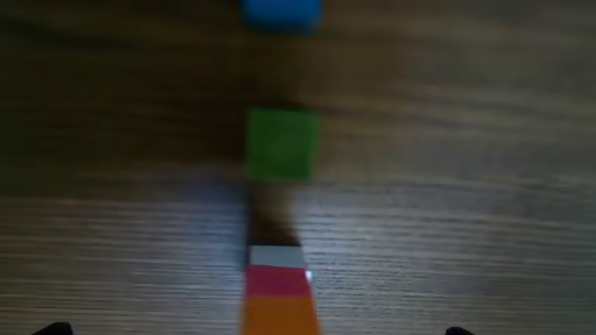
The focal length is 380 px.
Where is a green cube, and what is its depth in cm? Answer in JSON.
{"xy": [282, 142], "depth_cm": 14.3}
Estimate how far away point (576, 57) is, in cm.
15.9
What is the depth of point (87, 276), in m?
0.188
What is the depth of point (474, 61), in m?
0.159
